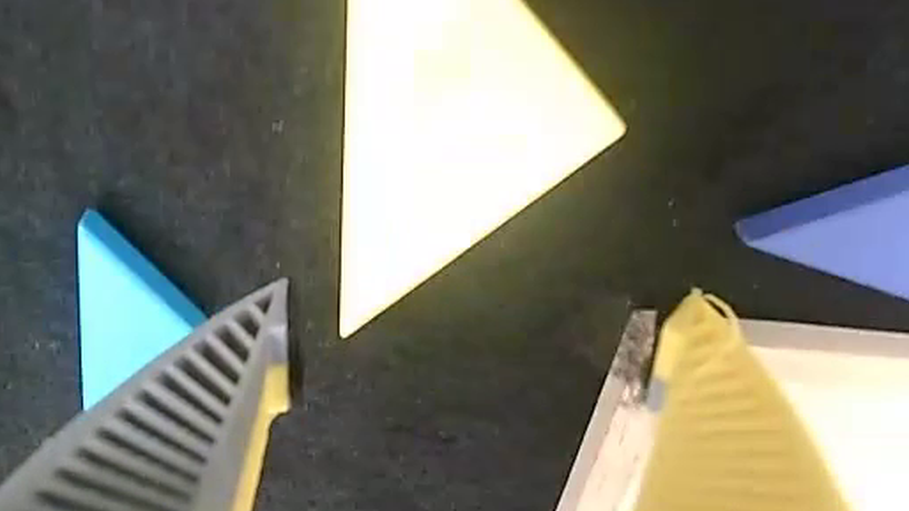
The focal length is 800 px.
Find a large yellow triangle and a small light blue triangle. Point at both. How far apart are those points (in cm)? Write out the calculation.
Large yellow triangle: pixel (446, 105), depth: about 13.4 cm
Small light blue triangle: pixel (129, 317), depth: about 15.2 cm
Difference across the image: about 6.9 cm
Depth difference = 15.2 - 13.4 = 1.8 cm
Distance = sqrt(difference across the image^2 + depth difference^2) = sqrt(6.9^2 + 1.8^2) = 7.1 cm
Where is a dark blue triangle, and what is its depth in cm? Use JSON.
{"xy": [853, 234], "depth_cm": 14.2}
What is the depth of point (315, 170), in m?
0.145
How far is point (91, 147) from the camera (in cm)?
14.1
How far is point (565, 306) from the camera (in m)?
0.158
